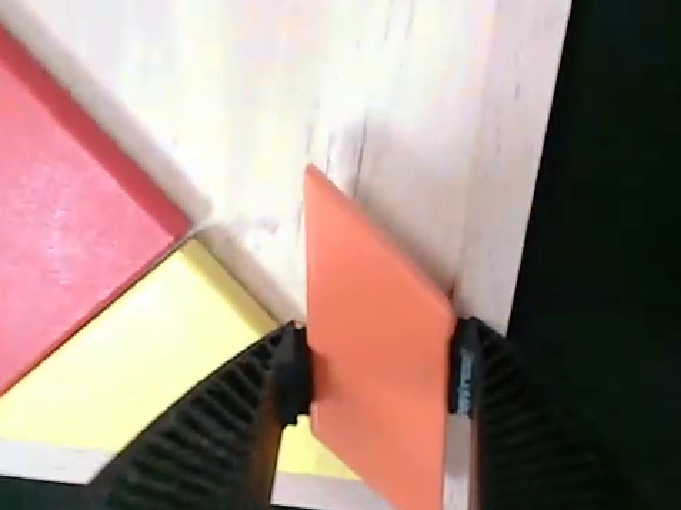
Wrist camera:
what is distance of the red triangle near (x=26, y=215) to the camera
I need it in inches. Answer in JSON.

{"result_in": 5.0}

So how far away from us is the spot at pixel (x=157, y=175) in this picture (inches)? Answer in JSON.

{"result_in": 5.0}

Estimate the distance between the camera and the wooden tray near (x=540, y=83). I need it in inches. Answer in JSON.

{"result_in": 4.4}

Seen from the camera, which is farther off, the orange parallelogram near (x=369, y=286) or the yellow triangle near (x=139, y=379)? Answer in JSON.

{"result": "yellow triangle"}

The spot at pixel (x=231, y=22) vs the spot at pixel (x=146, y=480), which is nearer the lens? Answer in JSON.

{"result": "spot at pixel (x=146, y=480)"}

Does the spot at pixel (x=431, y=283) sit beyond the 8 inches mark from the camera? Answer in JSON.

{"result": false}

